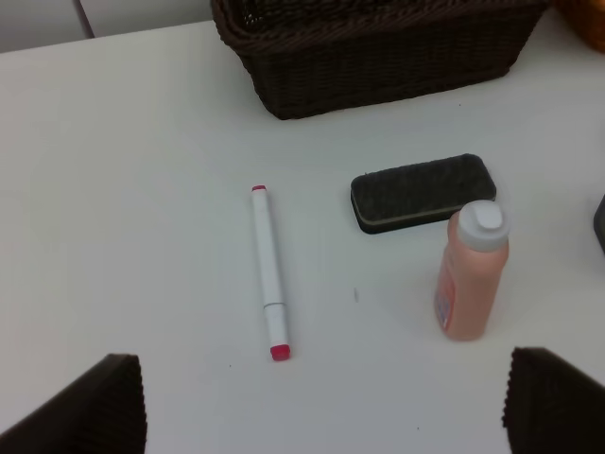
Of the two, the point at (203, 197) and the marker at pixel (270, 273), the farther is the point at (203, 197).
The distance of the marker at pixel (270, 273) from the deeper basket at pixel (378, 57) is about 21 centimetres.
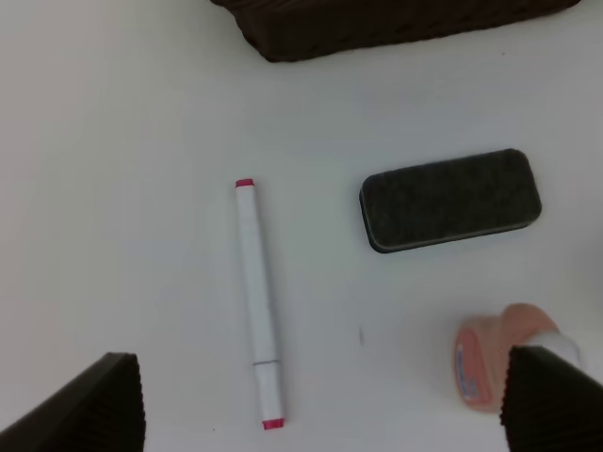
The distance of the marker at pixel (256, 301) from the eraser at pixel (451, 200) is about 14 centimetres.
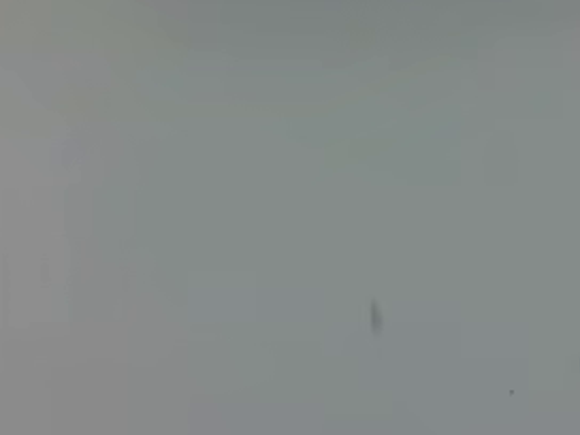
The distance of the point at (337, 45) from the point at (561, 69) is about 8 centimetres.
